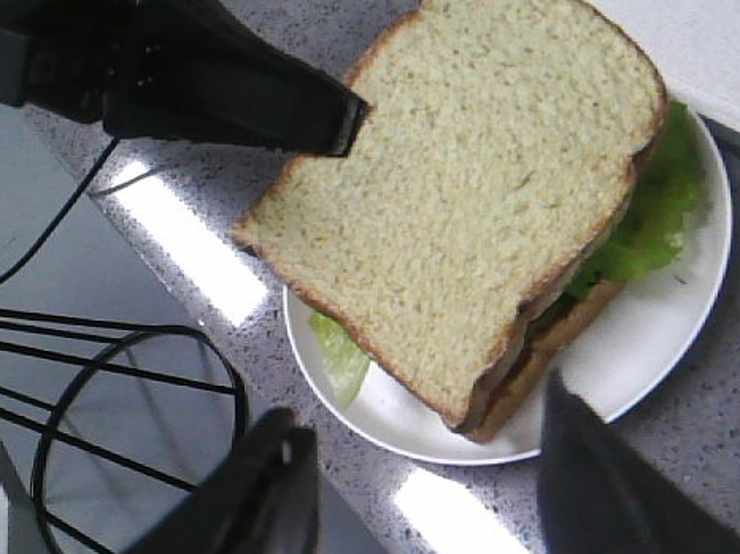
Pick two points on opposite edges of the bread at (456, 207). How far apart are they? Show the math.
Real size ≈ 14.4 cm
Opposite edges: (357, 340), (601, 15)
Size in the image = sqrt((601 - 357)^2 + (340 - 15)^2) = 406 px
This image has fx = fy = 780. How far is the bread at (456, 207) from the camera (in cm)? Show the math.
Depth = focal length * real size / size in the image = 780 * 14.4 / 406 = 27.7 cm
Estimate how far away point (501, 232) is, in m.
0.27
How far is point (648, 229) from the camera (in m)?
0.29
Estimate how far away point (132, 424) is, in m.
1.36
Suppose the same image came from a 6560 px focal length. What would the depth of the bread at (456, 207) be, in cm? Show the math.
Depth = focal length * real size / size in the image = 6560 * 14.4 / 406 = 232.7 cm
